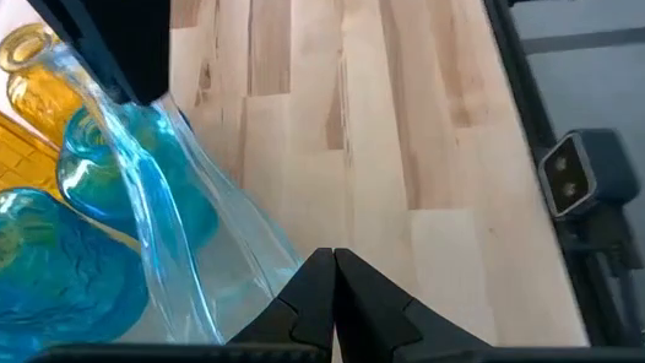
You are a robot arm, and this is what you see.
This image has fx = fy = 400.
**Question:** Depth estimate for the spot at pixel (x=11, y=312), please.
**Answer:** ~15.3 cm

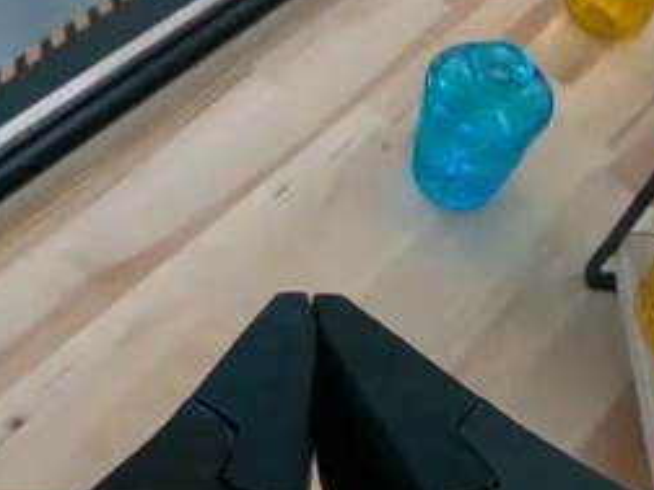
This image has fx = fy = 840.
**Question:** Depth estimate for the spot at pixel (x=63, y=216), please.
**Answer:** ~47.4 cm

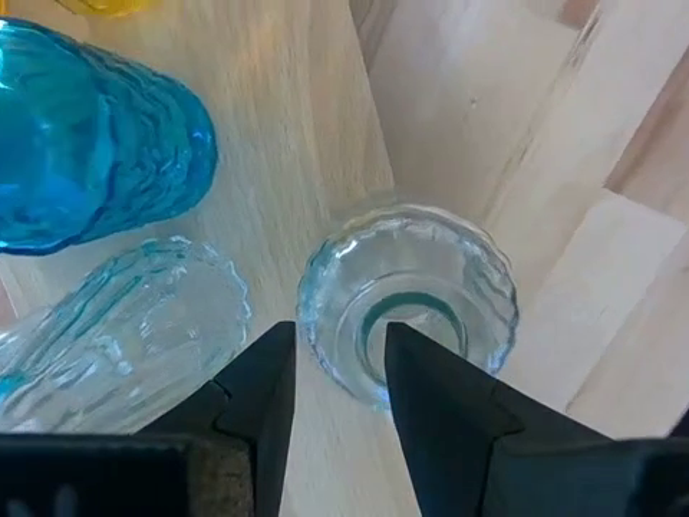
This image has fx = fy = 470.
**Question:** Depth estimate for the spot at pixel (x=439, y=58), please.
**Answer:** ~22.6 cm

